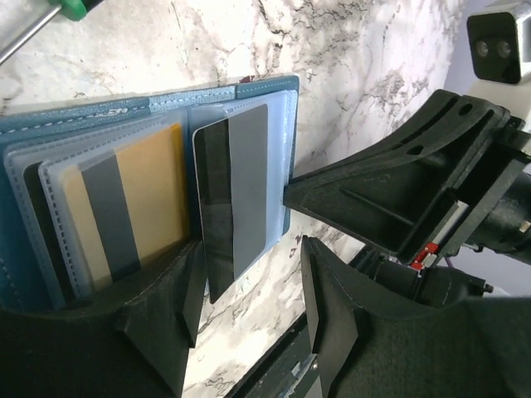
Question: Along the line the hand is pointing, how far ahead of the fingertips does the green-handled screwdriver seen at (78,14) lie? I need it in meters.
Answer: Approximately 0.010 m.

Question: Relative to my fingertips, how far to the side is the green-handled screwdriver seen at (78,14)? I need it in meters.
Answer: Left by 0.043 m.

